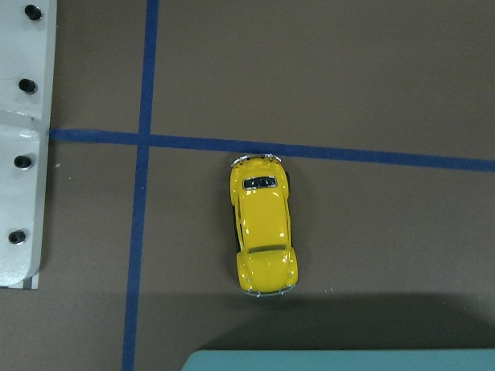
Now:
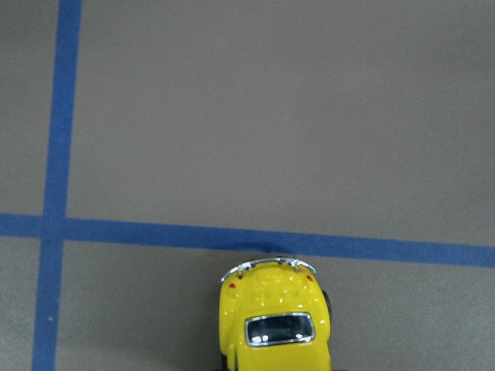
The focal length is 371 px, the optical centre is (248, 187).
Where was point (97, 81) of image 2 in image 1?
[166, 60]
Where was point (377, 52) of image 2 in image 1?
[322, 41]
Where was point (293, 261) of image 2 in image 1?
[269, 155]
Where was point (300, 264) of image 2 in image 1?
[273, 156]
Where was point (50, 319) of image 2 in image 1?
[142, 188]
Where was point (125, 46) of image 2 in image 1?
[181, 40]
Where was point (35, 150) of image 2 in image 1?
[134, 97]
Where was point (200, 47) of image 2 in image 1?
[222, 40]
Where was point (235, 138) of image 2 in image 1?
[241, 90]
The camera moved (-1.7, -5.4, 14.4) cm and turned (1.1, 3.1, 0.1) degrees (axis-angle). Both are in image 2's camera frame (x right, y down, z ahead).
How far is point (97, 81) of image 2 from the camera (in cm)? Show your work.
Match in image 1: (166, 60)
Lens distortion: small
Corrected for the turn = (166, 60) rotated by (-1.1, -3.1, -0.1) degrees = (145, 66)
Disparity in x = 145 − 97 = 48 px
Pixels from centre = 145 − 248 = -103 px
Depth = (focal length × move right − pixels from centre × move ahead) / disparity = (371 × (-1.7) − (-103) × 14.4) / 48 = (-630.7 − (-1483.2)) / 48 = 852.5 / 48 = 17.8 cm
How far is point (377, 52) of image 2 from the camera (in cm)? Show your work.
Match in image 1: (322, 41)
Lens distortion: small
Corrected for the turn = (322, 41) rotated by (-1.1, -3.1, -0.1) degrees = (301, 50)
Disparity in x = 301 − 377 = -76 px
Pixels from centre = 301 − 248 = 53 px
Depth = (focal length × move right − pixels from centre × move ahead) / disparity = (371 × (-1.7) − 53 × 14.4) / (-76) = (-630.7 − 763.2) / (-76) = -1393.9 / (-76) = 18.3 cm
